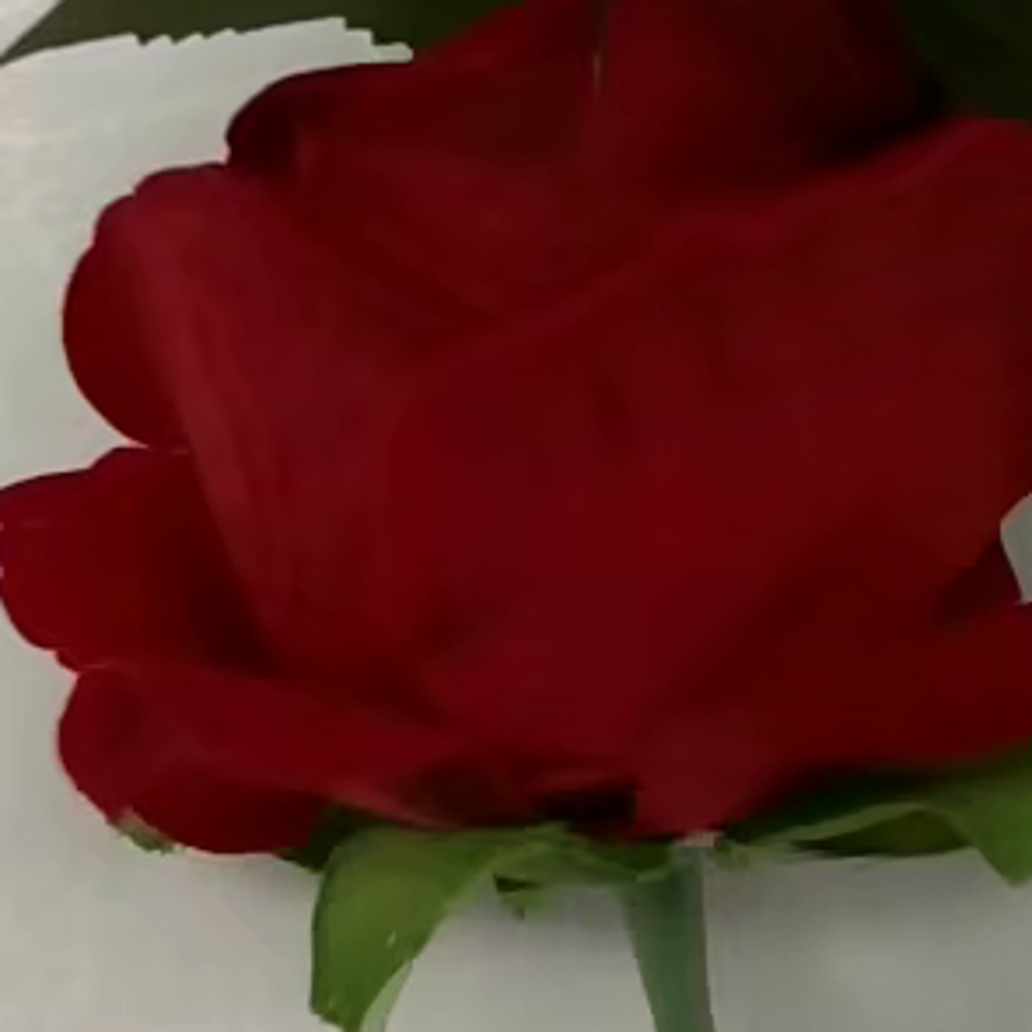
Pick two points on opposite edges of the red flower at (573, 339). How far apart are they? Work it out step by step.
Real span ~ 5.8 cm
Edges: (495, 19), (693, 828)
Span in pixels = sqrt((693 - 495)**2 + (828 - 19)**2) = 833 px
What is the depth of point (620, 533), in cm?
8.5
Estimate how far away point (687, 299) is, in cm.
7.5
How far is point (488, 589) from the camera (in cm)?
8.8
